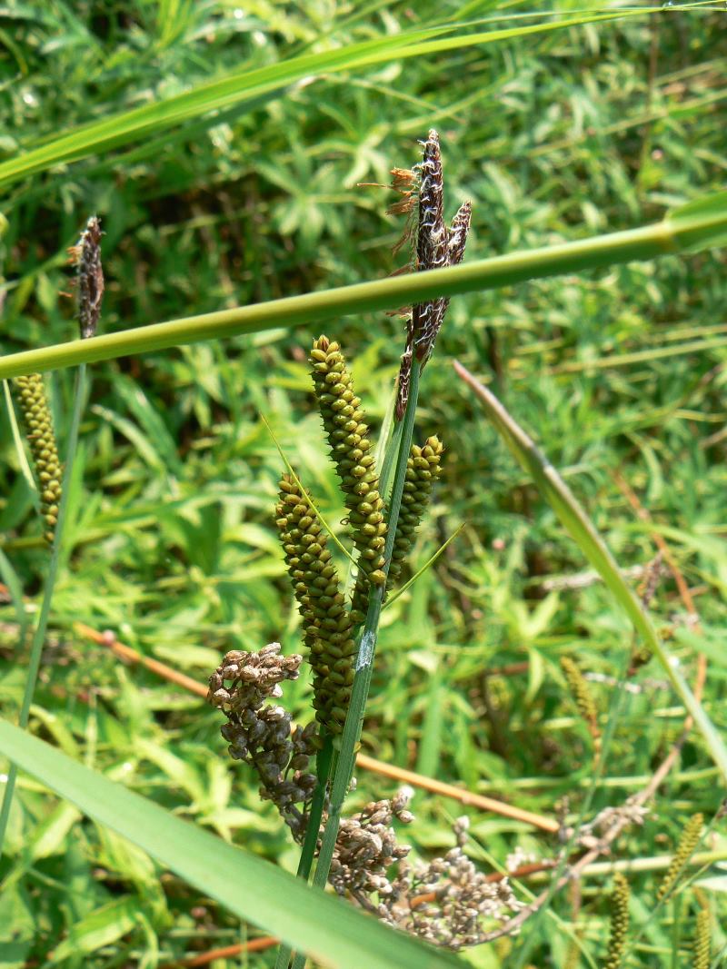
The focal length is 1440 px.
**Question:** What distance is there between the dried flower cluster at 364,835 and the green stem at 366,656 (mm)? Just the number.
**Answer:** 28

